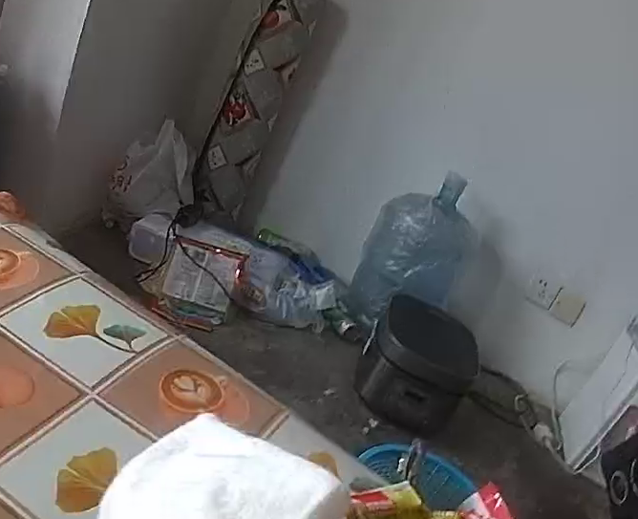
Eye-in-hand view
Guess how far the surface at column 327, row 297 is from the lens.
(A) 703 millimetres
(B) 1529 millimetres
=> B
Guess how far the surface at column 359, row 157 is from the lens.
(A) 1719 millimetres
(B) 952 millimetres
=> A
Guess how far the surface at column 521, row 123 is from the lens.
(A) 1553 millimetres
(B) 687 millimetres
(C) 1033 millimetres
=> A
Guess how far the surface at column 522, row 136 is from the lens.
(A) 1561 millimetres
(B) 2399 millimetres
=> A
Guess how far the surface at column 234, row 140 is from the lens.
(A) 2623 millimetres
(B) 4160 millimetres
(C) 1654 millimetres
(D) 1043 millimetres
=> C
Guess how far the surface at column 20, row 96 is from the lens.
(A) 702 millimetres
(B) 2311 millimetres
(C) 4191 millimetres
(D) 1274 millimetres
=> D
